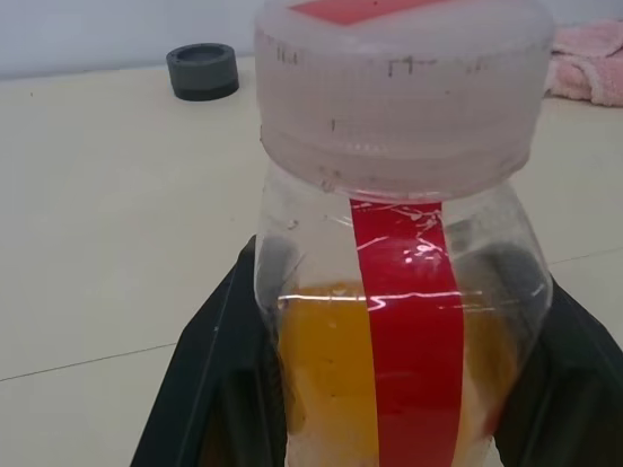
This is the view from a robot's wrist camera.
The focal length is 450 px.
[request] I'm about to grab the dark round cap. How wide is it?
[reply] About 0.059 meters.
[request] what's the real distance the bottle seen at (x=387, y=311) to the dark round cap seen at (x=202, y=69)
[reply] About 0.379 meters.
[request] Need to know the nearer one: the bottle or the dark round cap.
[reply] The bottle.
